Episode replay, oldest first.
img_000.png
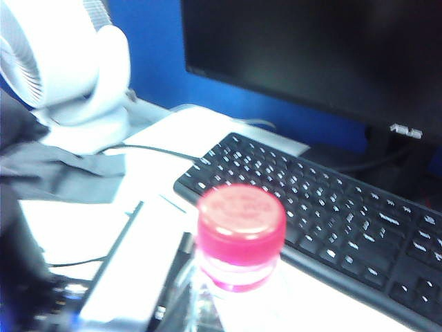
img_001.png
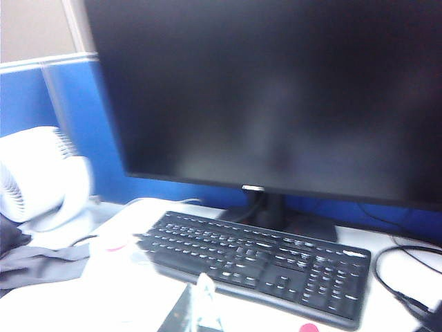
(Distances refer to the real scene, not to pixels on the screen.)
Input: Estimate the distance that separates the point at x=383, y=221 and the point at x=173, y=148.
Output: 44.3 cm
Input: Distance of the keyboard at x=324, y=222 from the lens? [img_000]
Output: 37.7 cm
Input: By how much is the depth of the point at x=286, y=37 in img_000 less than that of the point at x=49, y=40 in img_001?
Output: 131.2 cm
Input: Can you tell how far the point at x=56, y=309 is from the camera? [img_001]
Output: 53.9 cm
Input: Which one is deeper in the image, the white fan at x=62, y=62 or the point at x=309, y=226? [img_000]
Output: The white fan at x=62, y=62
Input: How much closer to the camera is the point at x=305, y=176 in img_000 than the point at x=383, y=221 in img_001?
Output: 19.8 cm
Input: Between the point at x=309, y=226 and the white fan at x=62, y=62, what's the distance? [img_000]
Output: 42.8 cm
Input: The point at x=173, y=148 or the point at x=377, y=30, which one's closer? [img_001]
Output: The point at x=377, y=30
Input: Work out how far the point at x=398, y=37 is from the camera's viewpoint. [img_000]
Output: 29.4 cm
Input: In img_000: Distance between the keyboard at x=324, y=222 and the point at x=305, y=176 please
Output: 7.9 cm
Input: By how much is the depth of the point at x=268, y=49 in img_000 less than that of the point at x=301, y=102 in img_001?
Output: 7.6 cm
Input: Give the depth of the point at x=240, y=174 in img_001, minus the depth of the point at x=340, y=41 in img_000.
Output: 23.7 cm
